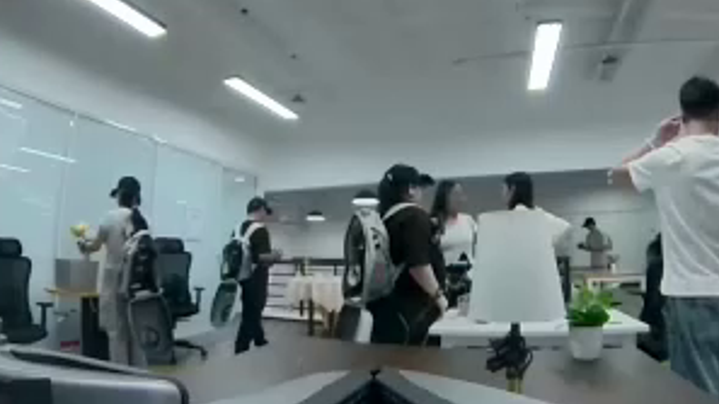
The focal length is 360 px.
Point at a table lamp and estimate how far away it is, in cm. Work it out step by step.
Location: (521, 284)
Opposite edges: (469, 307), (560, 293)
Apparent size = √((560 - 469)² + (307 - 293)²) = 92 px
True size ≈ 14.0 cm
Depth = focal length · true size / apparent size = 360 · 14.0 / 92 = 54.8 cm
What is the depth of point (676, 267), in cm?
113.4
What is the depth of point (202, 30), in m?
3.742
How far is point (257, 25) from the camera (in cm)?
389.9
